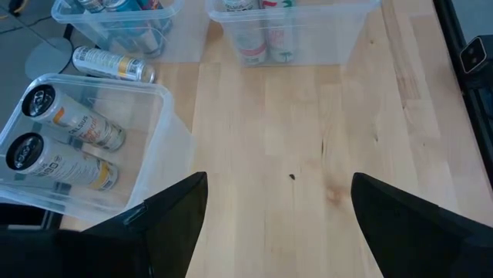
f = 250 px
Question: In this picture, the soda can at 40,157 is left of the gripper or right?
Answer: Left

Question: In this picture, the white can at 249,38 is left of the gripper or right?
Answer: Left

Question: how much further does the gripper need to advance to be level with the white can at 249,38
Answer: Approx. 35.4 centimeters

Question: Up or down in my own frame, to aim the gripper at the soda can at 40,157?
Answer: Down

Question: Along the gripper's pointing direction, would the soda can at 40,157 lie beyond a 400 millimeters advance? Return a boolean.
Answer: False

